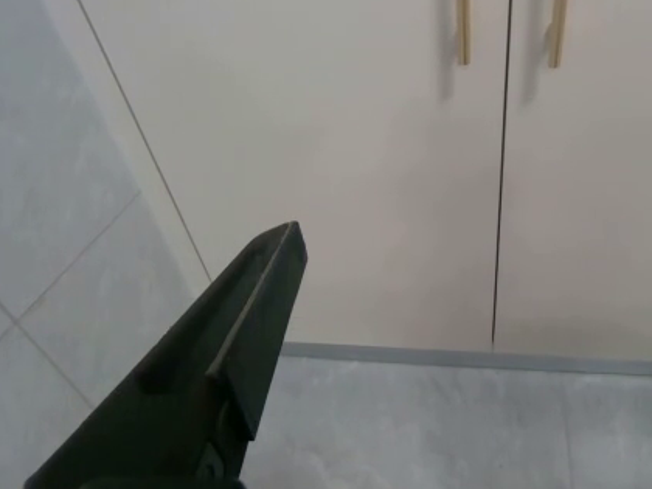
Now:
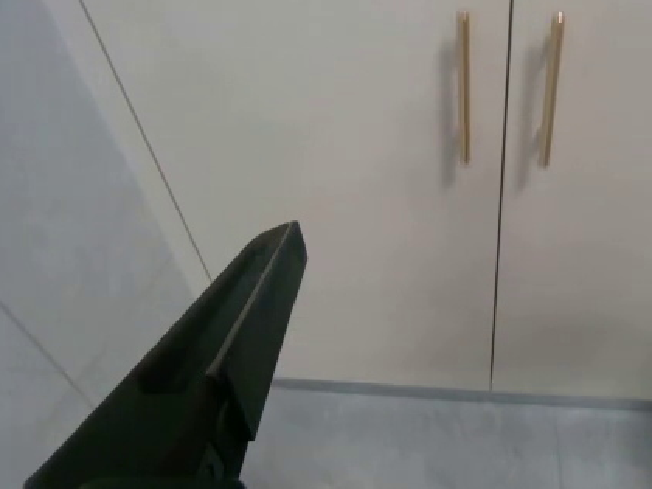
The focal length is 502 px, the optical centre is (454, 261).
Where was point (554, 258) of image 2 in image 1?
[564, 190]
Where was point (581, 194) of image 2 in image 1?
[594, 110]
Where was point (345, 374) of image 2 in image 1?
[334, 336]
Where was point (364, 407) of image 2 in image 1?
[355, 374]
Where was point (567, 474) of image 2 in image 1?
[576, 444]
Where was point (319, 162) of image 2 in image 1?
[299, 73]
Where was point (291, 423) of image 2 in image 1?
[276, 391]
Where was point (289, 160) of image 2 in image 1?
[266, 72]
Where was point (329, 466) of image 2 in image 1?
[317, 436]
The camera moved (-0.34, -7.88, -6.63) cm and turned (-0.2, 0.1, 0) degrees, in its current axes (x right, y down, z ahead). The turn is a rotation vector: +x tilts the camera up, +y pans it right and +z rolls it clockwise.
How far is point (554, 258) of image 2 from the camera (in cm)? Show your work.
In image 1: (564, 190)
Lens distortion: small
With the camera's turn undone = (564, 190) rotated by (0.2, -0.1, 0) degrees = (563, 188)
Disparity in y = 188 − 258 = -70 px
Pixels from centre = 188 − 261 = -73 px
Depth = (focal length × move down − pixels from centre × move ahead) / disparity = (502 × (-7.88) − (-73) × (-6.63)) / (-70) = (-3955.76 − 483.99) / (-70) = -4439.75 / (-70) = 63.4 cm
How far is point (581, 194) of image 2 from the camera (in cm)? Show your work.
In image 1: (594, 110)
Lens distortion: small
With the camera's turn undone = (594, 110) rotated by (0.2, -0.1, 0) degrees = (593, 108)
Disparity in y = 108 − 194 = -86 px
Pixels from centre = 108 − 261 = -153 px
Depth = (focal length × move down − pixels from centre × move ahead) / disparity = (502 × (-7.88) − (-153) × (-6.63)) / (-86) = (-3955.76 − 1014.39) / (-86) = -4970.15 / (-86) = 57.8 cm
